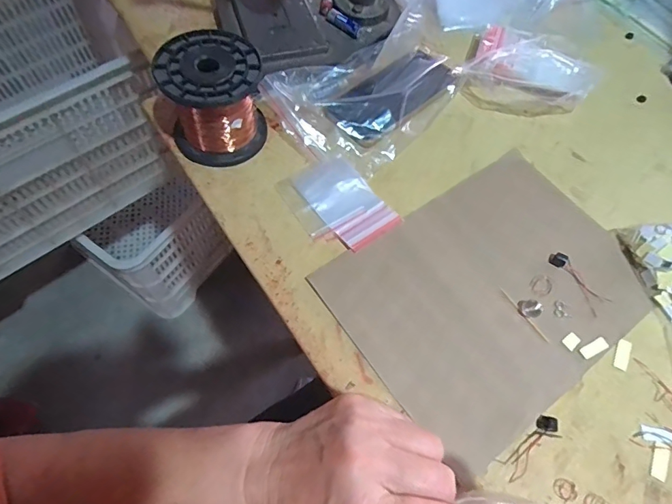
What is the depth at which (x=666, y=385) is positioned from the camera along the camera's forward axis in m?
0.367

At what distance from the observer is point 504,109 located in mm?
517

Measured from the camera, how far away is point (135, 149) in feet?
2.672

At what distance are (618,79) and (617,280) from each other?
0.296 meters

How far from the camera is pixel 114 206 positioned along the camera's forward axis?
0.861 meters

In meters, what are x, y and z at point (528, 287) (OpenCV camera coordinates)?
(0.179, 0.033, 0.404)

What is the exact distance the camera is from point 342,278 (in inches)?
15.42

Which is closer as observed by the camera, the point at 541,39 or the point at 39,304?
the point at 541,39

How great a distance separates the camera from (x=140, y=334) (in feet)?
3.652

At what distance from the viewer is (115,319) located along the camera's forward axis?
1126 mm

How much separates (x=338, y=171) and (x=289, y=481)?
297mm

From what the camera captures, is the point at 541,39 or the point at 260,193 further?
the point at 541,39

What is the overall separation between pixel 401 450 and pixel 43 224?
0.790 metres

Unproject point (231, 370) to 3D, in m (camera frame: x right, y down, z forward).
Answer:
(-0.269, 0.303, 1.105)

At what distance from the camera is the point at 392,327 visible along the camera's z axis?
0.377 metres

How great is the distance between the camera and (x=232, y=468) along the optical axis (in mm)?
252

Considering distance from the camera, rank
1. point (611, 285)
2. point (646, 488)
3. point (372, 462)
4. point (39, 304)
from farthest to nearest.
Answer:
1. point (39, 304)
2. point (611, 285)
3. point (646, 488)
4. point (372, 462)

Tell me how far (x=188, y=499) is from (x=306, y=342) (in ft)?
0.479

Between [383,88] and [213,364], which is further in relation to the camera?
[213,364]

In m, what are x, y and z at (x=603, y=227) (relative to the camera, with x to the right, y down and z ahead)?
(0.273, -0.025, 0.443)

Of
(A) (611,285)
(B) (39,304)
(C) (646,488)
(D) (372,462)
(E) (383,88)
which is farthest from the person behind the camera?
(B) (39,304)

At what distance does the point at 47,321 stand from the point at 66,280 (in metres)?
0.113

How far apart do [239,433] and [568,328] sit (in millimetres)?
295
